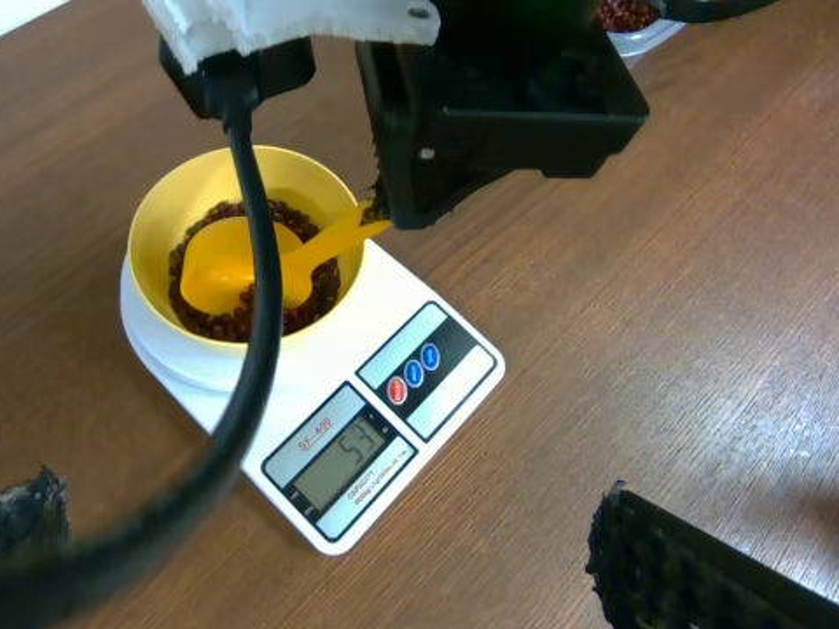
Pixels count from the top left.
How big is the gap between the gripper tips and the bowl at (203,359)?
My estimate: 21.9 cm.
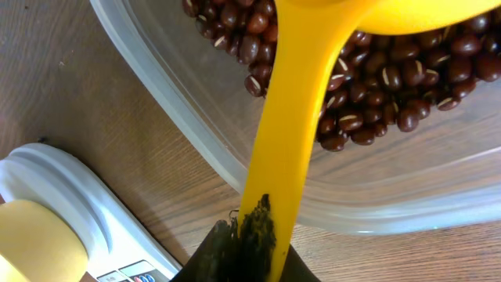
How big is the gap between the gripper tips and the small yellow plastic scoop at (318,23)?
My estimate: 7.4 cm.
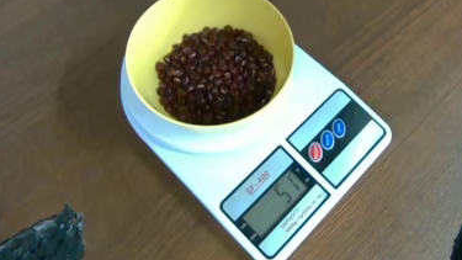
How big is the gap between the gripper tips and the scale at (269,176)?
My estimate: 21.7 cm.
